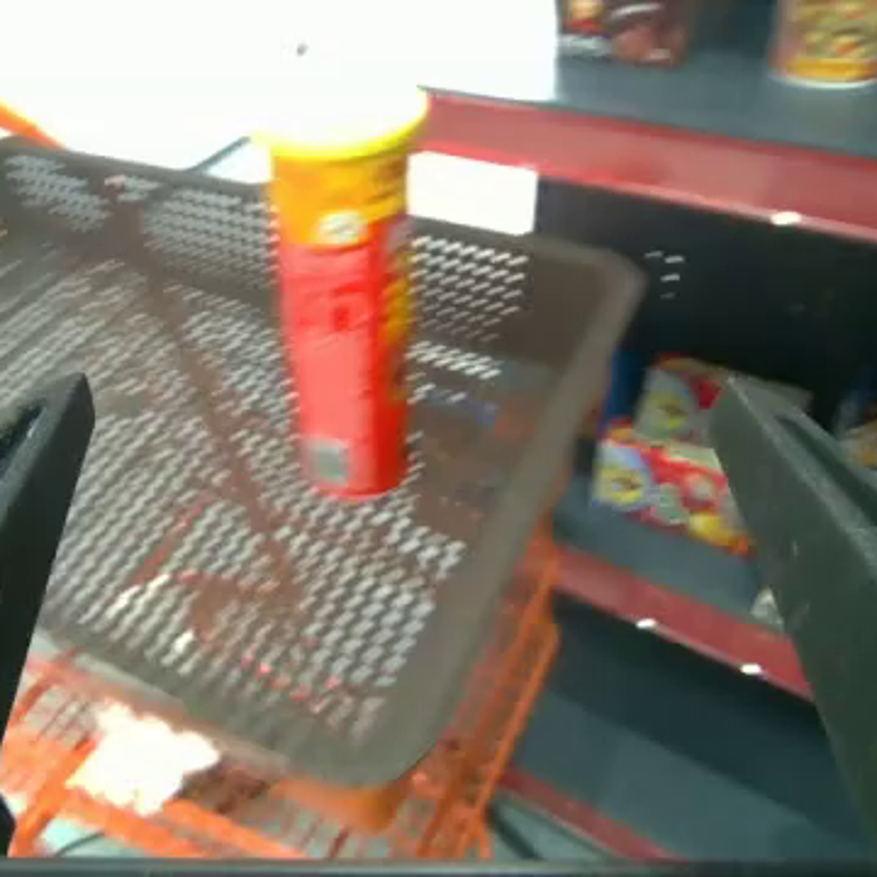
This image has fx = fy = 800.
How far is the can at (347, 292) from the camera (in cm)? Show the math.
True size ≈ 5.6 cm
Edge pixels: (279, 288), (408, 296)
Size in the image = √((408 − 279)² + (296 − 288)²) = 129 px
Depth = focal length × true size ÷ size in the image = 800 × 5.6 ÷ 129 = 34.7 cm
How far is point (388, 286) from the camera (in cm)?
33.7
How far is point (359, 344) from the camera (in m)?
0.353
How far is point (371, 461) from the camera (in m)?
0.413
